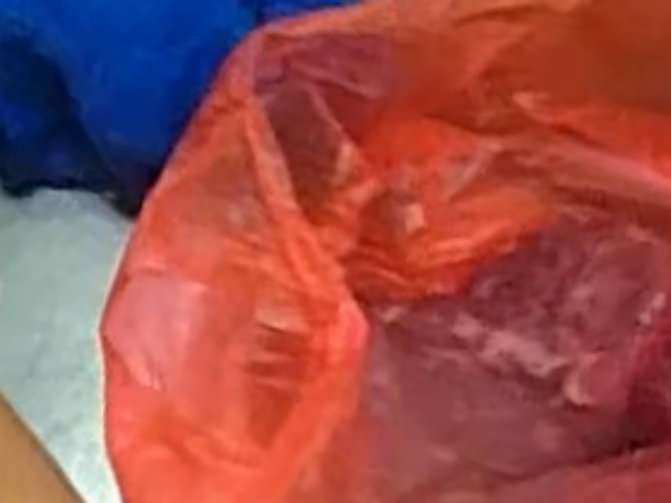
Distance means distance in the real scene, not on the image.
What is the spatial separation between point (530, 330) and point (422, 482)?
60 mm

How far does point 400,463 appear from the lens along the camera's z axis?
54.2cm

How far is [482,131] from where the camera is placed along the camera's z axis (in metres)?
0.590

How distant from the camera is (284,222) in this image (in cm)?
51.2

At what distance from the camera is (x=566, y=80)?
0.566 m

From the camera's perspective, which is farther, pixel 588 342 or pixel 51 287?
pixel 51 287

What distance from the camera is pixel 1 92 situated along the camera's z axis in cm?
61.5

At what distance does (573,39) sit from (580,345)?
0.104 m

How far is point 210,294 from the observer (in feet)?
1.694

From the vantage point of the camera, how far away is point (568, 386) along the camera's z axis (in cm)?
52.5

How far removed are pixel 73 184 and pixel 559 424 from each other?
203 mm

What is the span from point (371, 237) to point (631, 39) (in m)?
0.111

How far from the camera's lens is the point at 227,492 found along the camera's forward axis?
475 millimetres

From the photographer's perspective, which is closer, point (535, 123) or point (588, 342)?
point (588, 342)

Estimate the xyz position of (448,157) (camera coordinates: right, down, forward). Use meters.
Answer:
(0.040, -0.033, 0.596)

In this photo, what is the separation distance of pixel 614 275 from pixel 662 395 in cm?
4.6

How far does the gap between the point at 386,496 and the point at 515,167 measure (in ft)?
0.432

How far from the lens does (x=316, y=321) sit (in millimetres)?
505

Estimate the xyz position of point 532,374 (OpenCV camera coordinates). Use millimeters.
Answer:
(62, 39, 532)

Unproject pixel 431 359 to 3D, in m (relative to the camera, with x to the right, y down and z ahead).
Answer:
(0.031, 0.035, 0.549)
